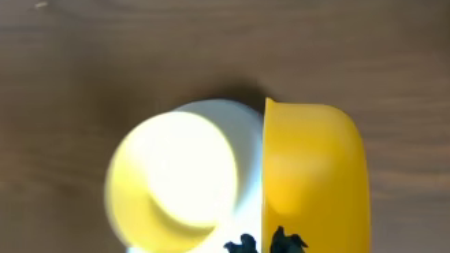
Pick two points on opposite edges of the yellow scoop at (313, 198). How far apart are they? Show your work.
True size: about 2.6 cm
Endpoints: (264, 198), (368, 198)
Size in the image = 368 - 264 = 104 px
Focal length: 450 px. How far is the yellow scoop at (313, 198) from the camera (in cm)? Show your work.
Distance = focal length * true size / size in the image = 450 * 2.6 / 104 = 11.2 cm
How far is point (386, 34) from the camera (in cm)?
41.5
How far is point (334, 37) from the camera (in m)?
0.433
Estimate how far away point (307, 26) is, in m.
0.446
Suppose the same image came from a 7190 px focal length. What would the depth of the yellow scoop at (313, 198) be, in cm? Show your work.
Distance = focal length * true size / size in the image = 7190 * 2.6 / 104 = 179.8 cm
